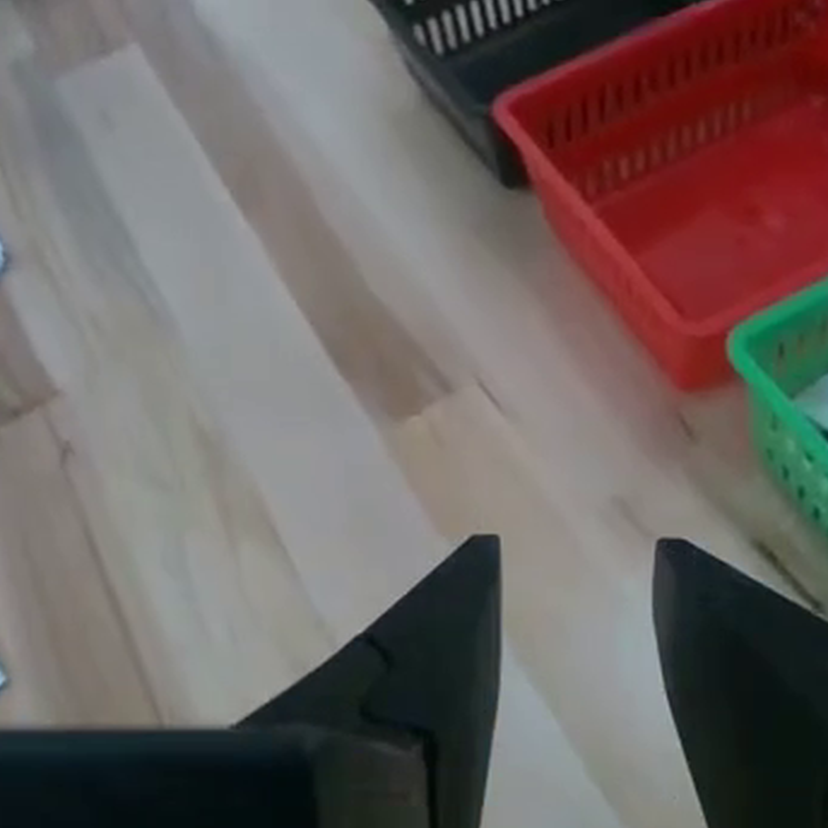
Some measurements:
* **fingertip plane to the black bin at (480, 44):** 28.9 centimetres
* **jaw alignment to the black bin:** 2.2 centimetres to the left and 9.6 centimetres up
